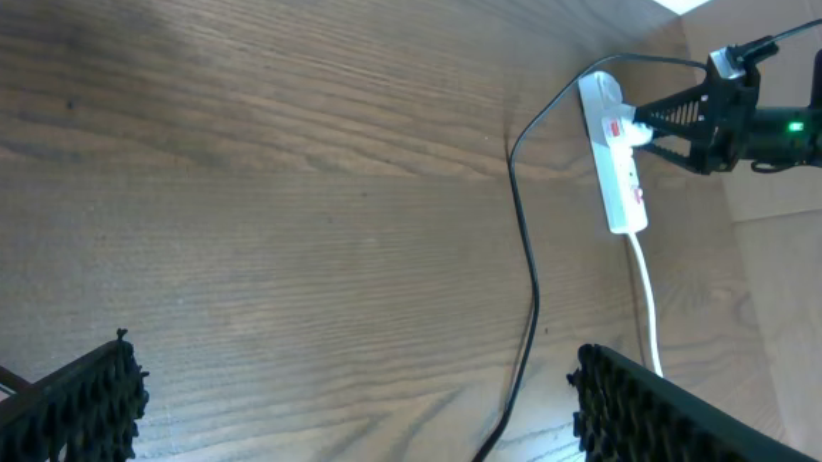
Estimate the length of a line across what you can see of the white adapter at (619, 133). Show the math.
Physical size ~ 20.3 cm
Edge pixels: (607, 75), (641, 229)
Apparent size = sqrt((641 - 607)**2 + (229 - 75)**2) = 158 px
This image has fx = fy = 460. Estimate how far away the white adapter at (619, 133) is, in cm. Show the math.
Distance from the camera = focal length * physical size / apparent size = 460 * 20.3 / 158 = 59.1 cm
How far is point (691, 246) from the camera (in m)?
0.73
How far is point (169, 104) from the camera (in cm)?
29.1
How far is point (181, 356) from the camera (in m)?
0.27
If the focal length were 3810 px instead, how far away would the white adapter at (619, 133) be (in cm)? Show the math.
Distance from the camera = focal length * physical size / apparent size = 3810 * 20.3 / 158 = 489.5 cm
